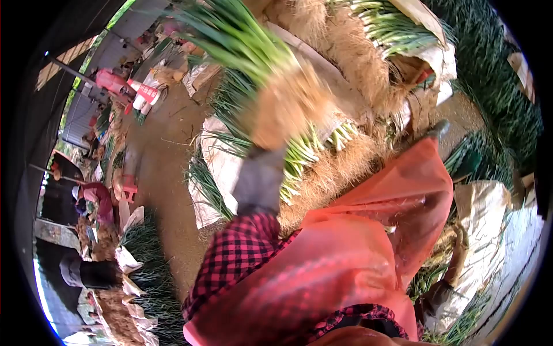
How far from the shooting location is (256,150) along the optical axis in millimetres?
329

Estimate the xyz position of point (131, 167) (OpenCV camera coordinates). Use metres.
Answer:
(-2.353, -0.128, 2.088)

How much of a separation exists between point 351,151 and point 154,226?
180.1 centimetres

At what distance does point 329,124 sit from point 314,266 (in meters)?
0.429

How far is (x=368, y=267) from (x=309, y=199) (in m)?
0.298

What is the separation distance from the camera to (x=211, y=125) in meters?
0.876

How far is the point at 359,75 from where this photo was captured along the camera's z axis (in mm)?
445

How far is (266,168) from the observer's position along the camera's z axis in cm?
32.6

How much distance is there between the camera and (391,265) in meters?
0.285

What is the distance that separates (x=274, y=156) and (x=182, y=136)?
157.1 cm

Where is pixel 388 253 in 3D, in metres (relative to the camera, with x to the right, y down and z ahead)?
(0.235, 0.167, 0.298)

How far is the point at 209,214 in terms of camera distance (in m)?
1.128

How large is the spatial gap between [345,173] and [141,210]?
77.09 inches

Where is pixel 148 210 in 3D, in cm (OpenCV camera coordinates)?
(-136.8, 37.0, 146.7)

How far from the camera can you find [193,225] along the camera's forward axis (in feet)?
3.877

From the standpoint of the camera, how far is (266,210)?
34.5 centimetres

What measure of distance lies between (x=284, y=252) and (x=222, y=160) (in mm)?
711

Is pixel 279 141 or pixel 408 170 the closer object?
pixel 279 141

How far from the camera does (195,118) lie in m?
1.498
